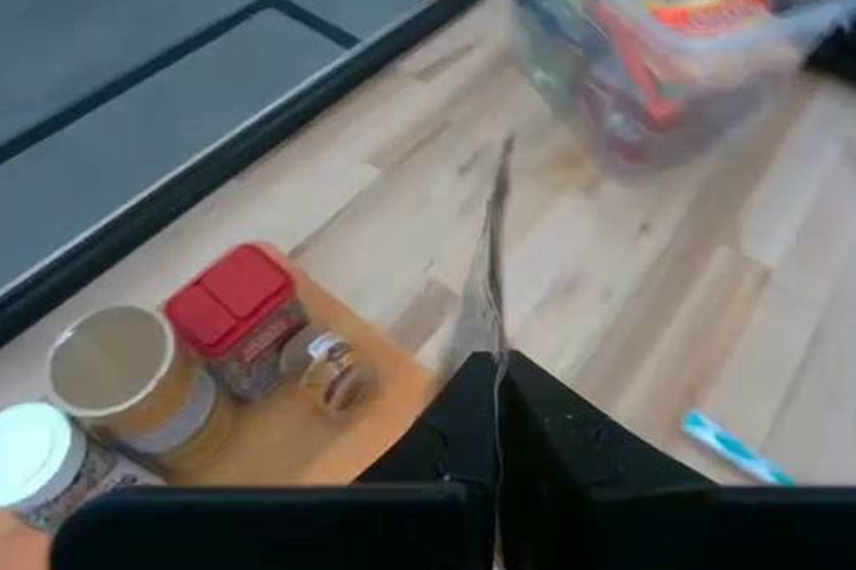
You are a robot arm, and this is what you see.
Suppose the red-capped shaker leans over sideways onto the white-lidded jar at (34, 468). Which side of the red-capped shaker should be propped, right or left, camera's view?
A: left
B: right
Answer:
A
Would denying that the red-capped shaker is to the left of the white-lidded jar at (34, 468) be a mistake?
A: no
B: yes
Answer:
A
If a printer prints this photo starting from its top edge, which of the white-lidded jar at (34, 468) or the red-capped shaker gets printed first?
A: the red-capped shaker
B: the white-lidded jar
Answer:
A
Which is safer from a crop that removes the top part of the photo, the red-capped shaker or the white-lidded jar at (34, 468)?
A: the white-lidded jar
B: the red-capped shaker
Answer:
A
